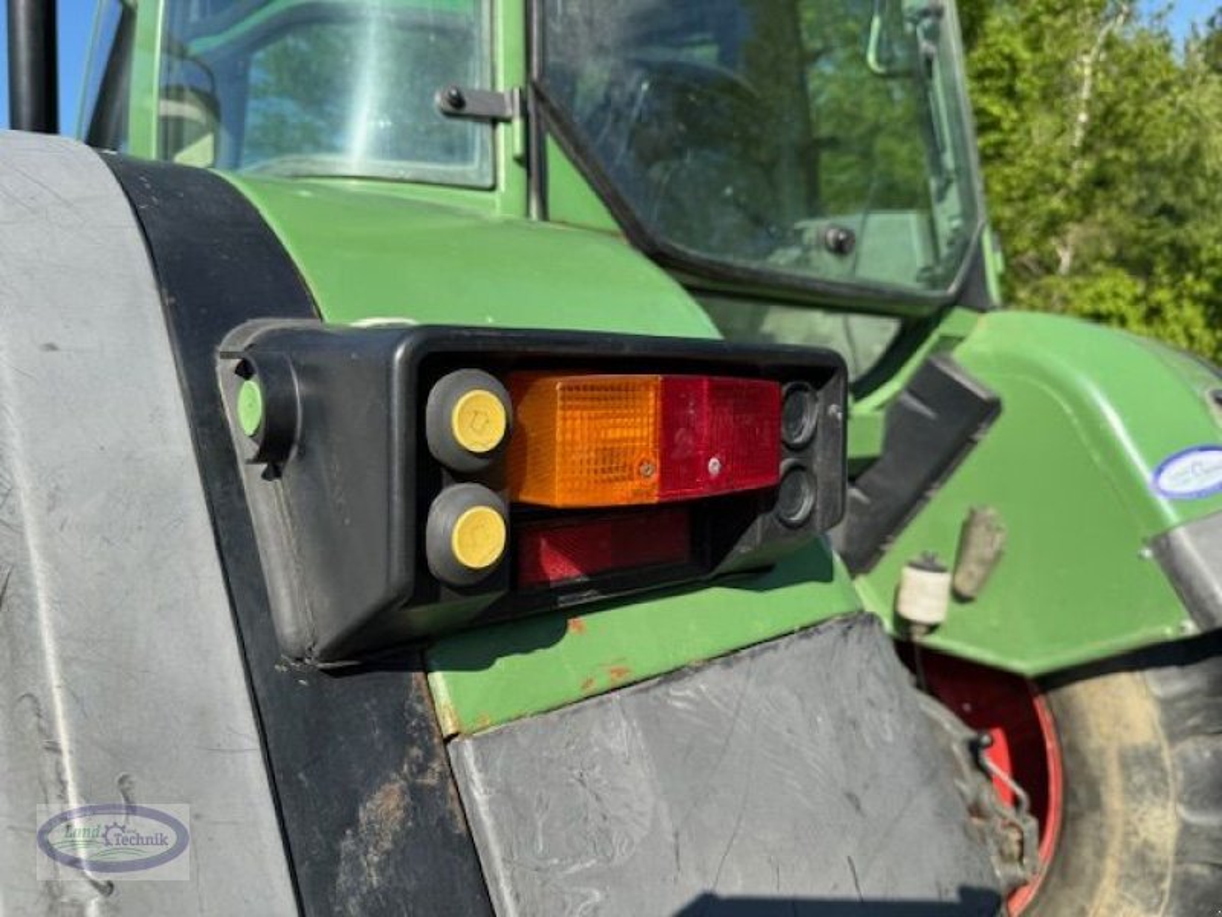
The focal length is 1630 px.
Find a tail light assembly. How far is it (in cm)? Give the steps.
Position in the image: (517, 469)
Edges: (246, 488), (842, 447)
Span in pixels = √((842 - 246)² + (488 - 447)²) = 597 px
True span ≈ 45.8 cm
Distance from the camera = focal length × true span / span in pixels = 1630 × 45.8 / 597 = 125.0 cm
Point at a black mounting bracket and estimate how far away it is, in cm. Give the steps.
Position in the image: (480, 104)
Edges: (437, 101), (521, 107)
Span in pixels = √((521 - 437)² + (107 - 101)²) = 84 px
True span ≈ 9.2 cm
Distance from the camera = focal length × true span / span in pixels = 1630 × 9.2 / 84 = 178.5 cm
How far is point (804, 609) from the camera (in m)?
1.574
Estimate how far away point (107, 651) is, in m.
1.143
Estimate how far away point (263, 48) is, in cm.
191.7
